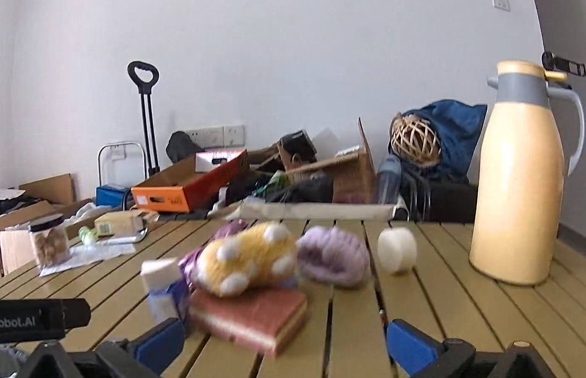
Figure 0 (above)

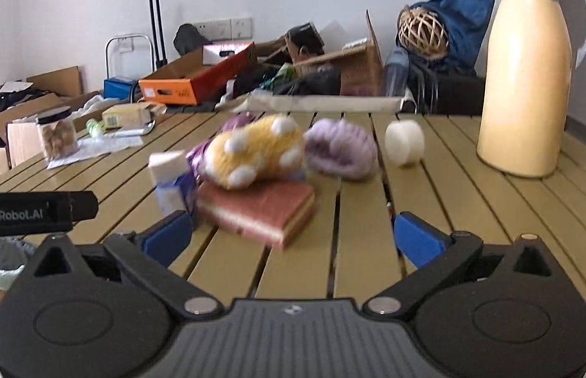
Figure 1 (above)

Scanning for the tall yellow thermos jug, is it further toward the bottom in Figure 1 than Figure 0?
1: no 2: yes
1: no
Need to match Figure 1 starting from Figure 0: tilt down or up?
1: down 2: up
1: down
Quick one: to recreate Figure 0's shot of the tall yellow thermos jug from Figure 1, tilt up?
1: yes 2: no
1: yes
